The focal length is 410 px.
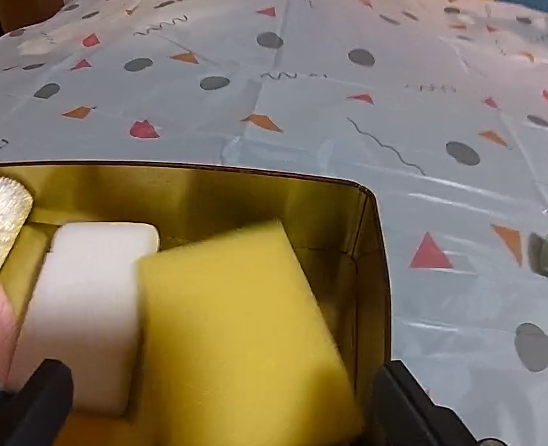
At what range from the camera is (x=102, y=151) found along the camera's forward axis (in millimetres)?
285

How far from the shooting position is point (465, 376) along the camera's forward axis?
0.587 feet

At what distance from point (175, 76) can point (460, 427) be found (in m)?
0.373

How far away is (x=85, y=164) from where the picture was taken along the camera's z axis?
0.202 m

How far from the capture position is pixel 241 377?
0.468ft

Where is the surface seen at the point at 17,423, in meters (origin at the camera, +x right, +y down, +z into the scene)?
(-0.057, 0.046, 0.070)

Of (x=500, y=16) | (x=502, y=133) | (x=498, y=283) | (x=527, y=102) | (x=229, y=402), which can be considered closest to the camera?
(x=229, y=402)

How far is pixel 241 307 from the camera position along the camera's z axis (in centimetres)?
16.3

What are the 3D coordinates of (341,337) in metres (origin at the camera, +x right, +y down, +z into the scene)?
(0.034, 0.055, 0.191)

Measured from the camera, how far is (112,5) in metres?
0.569

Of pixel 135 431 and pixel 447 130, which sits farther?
pixel 447 130

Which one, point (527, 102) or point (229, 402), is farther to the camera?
point (527, 102)

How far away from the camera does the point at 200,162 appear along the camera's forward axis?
0.889 ft

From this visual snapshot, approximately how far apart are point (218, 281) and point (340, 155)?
154mm

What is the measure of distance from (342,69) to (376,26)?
14.5 centimetres

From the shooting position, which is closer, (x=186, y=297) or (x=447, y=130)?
(x=186, y=297)

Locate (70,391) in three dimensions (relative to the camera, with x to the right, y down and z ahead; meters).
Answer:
(-0.057, 0.048, 0.099)

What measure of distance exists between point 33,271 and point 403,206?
0.235 m

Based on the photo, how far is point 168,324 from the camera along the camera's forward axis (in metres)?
0.157

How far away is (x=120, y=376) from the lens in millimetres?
153

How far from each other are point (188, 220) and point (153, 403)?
3.95 inches

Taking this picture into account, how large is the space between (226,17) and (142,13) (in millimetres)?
128

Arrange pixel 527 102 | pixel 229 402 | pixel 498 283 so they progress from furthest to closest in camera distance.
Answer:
pixel 527 102
pixel 498 283
pixel 229 402
